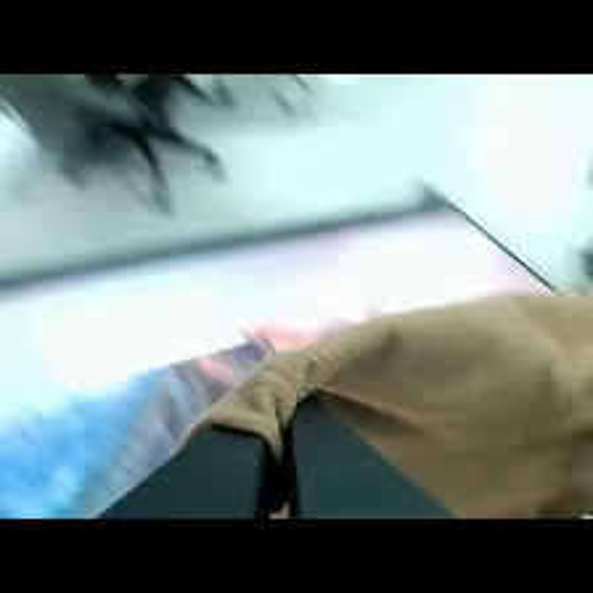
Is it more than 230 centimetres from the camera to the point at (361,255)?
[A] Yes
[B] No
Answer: [B]
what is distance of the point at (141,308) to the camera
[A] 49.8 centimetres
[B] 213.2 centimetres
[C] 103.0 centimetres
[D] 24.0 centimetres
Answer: [C]
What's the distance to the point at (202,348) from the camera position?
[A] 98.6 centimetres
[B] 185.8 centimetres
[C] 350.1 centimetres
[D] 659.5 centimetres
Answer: [A]
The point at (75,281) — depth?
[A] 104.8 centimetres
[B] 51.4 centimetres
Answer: [A]
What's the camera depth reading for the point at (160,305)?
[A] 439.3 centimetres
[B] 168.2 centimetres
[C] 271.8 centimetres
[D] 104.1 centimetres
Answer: [D]
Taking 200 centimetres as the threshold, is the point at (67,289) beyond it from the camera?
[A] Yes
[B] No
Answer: [B]
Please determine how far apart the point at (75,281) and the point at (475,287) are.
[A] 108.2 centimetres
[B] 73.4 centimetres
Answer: [B]
